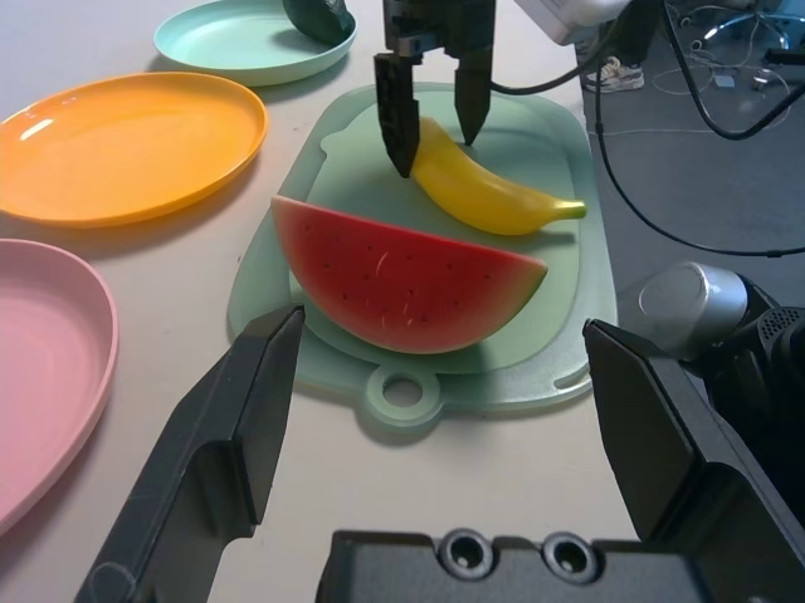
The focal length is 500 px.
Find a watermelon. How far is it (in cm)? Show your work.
Pixel: (403, 277)
Edge pixels: (287, 261), (513, 316)
Size in the image = √((513 − 287)² + (316 − 261)²) = 233 px
Physical size ≈ 10.8 cm
Distance = focal length × physical size / size in the image = 500 × 10.8 / 233 = 23.2 cm
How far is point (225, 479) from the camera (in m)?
0.083
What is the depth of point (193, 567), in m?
0.075
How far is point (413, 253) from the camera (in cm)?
20.7
